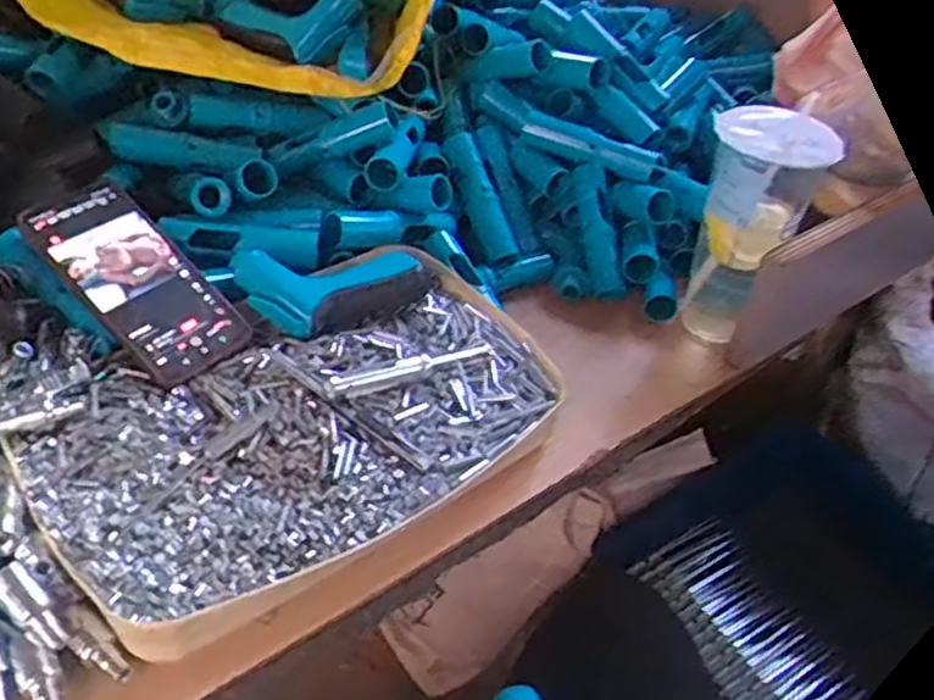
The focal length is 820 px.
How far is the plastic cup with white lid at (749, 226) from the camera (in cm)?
72.5
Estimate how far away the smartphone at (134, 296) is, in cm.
58.9
